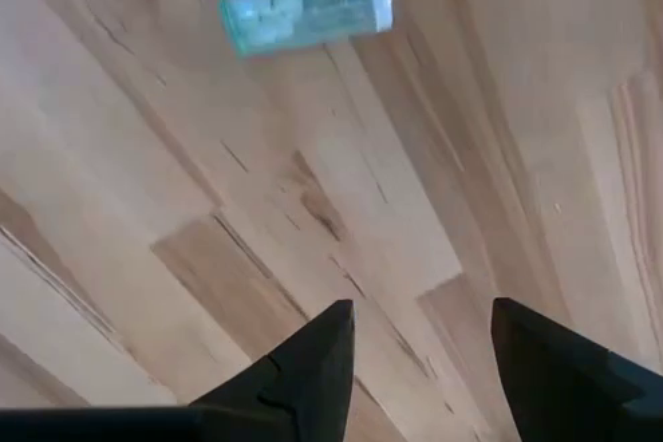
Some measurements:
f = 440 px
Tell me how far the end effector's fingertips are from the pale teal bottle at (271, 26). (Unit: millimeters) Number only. 132
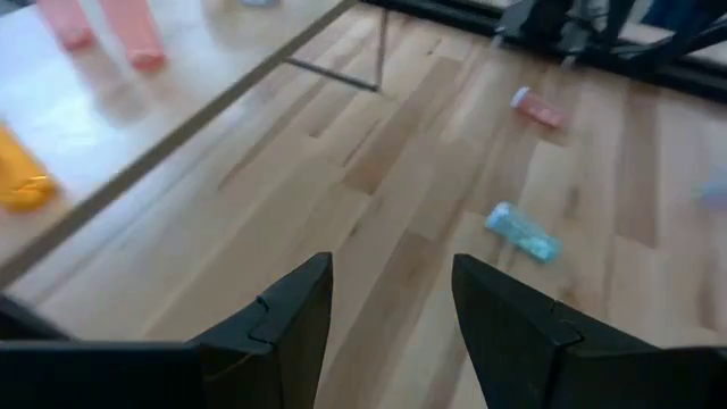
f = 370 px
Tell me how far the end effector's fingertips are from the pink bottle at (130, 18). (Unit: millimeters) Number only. 231
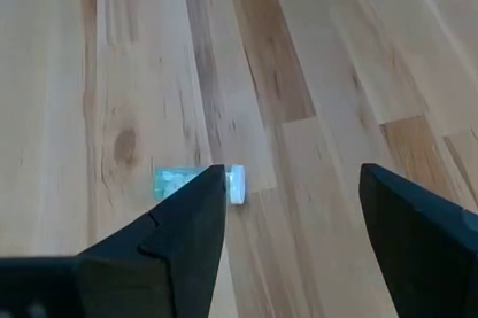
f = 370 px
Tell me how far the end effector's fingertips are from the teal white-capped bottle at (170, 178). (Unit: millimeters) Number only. 172
